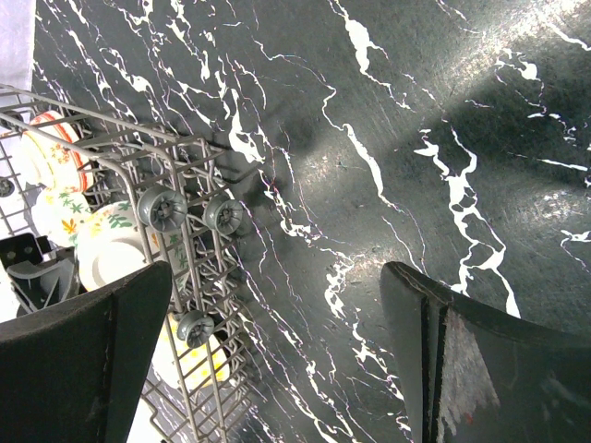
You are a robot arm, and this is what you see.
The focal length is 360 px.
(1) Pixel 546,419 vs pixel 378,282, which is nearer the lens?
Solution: Pixel 546,419
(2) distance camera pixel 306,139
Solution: 10 inches
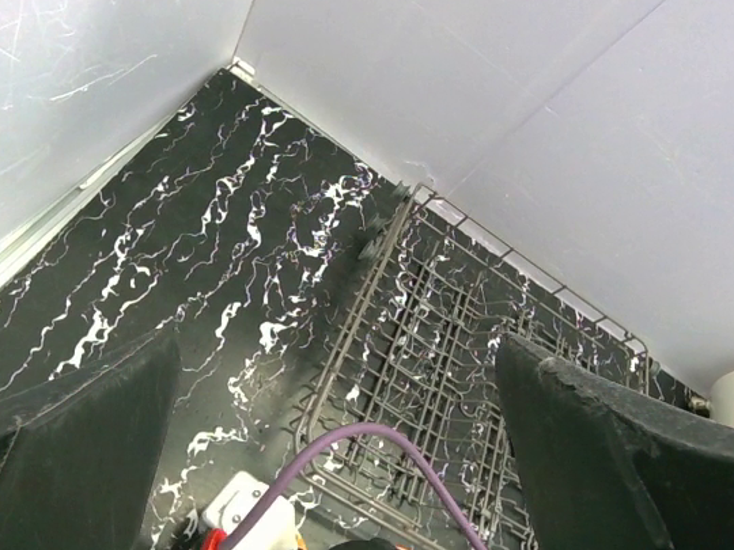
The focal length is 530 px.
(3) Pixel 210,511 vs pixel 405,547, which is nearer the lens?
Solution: Pixel 210,511
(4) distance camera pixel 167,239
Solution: 25 inches
